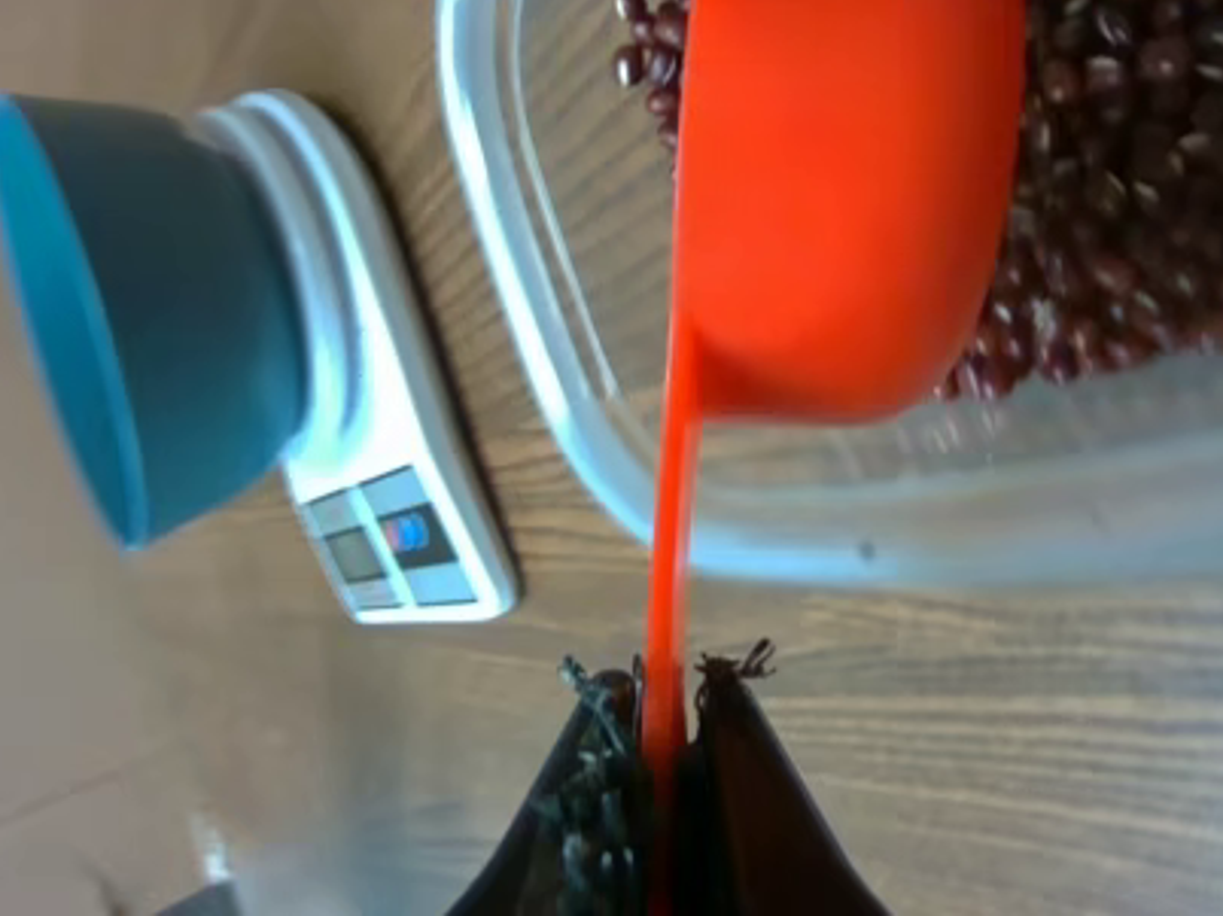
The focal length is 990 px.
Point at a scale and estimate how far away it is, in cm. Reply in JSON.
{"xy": [381, 476], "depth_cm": 37.3}
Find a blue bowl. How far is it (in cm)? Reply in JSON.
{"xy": [138, 235], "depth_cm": 29.8}
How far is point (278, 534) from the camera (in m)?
0.576
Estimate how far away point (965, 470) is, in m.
0.197
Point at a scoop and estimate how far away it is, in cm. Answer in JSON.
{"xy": [856, 68], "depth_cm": 8.9}
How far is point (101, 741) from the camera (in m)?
0.992
